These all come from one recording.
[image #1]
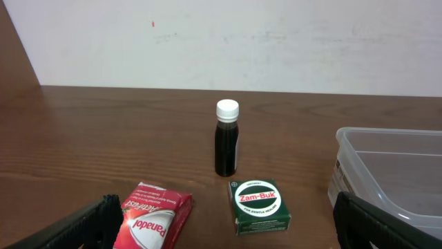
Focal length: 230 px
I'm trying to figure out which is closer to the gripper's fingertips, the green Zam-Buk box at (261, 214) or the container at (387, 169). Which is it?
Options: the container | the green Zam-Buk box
the green Zam-Buk box

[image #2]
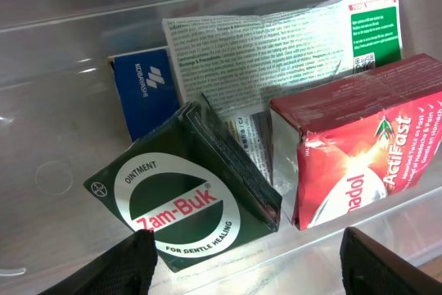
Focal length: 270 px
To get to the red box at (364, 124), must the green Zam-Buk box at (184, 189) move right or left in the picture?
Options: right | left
right

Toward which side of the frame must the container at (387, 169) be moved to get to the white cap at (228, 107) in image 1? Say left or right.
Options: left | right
left

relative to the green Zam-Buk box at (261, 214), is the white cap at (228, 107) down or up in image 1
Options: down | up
up

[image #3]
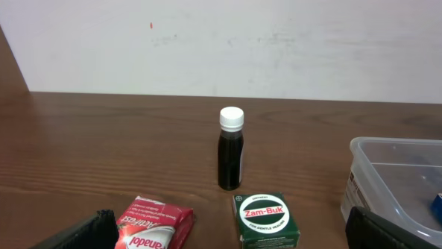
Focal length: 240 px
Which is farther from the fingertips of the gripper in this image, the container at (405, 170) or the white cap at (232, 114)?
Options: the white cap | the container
the container

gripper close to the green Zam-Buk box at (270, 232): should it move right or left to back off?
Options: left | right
left

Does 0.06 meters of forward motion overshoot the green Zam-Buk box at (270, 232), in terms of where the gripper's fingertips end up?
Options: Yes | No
No

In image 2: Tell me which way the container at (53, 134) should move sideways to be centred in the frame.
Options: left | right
right

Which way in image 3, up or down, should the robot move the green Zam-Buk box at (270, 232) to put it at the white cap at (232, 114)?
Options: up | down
up

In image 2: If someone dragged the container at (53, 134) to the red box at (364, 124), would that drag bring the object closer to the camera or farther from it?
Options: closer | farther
closer

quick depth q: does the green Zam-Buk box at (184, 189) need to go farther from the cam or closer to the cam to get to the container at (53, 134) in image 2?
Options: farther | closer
farther

